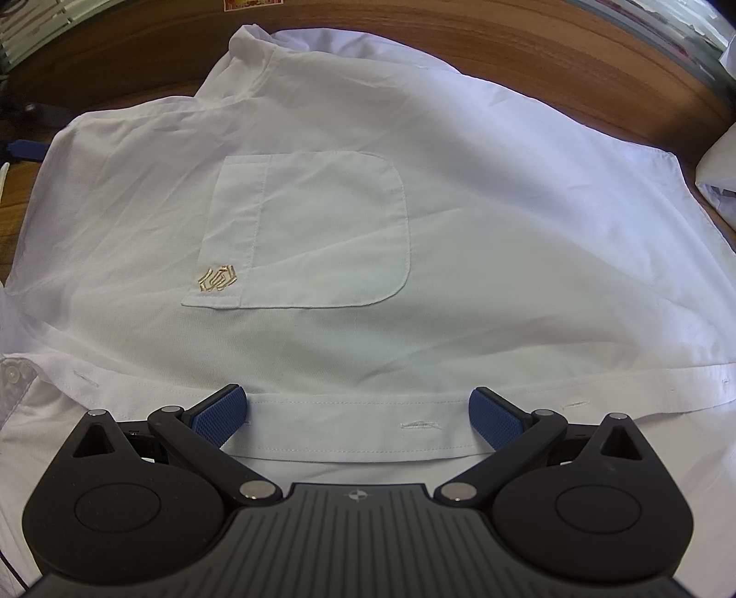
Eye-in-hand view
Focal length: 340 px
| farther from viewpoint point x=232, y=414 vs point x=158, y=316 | point x=158, y=316 |
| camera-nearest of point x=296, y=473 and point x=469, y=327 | point x=296, y=473 |
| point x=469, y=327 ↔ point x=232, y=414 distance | 0.119 metres |
